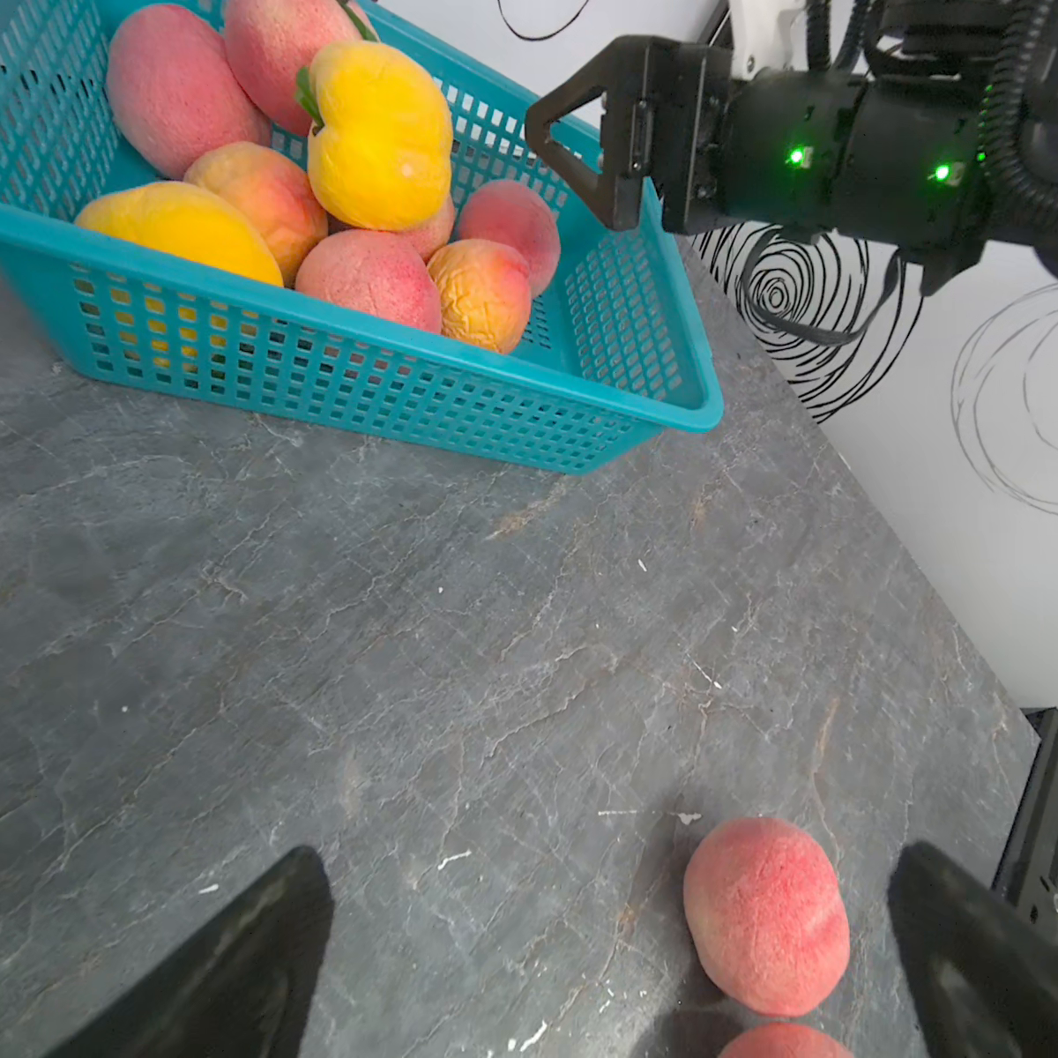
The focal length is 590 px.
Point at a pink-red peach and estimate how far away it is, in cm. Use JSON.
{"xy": [763, 901], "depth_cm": 26.5}
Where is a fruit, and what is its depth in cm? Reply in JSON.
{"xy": [182, 104], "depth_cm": 30.3}
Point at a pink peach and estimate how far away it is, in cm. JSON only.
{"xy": [363, 270], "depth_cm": 29.7}
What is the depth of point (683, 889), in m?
0.314
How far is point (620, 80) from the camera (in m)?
0.253
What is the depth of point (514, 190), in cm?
41.1
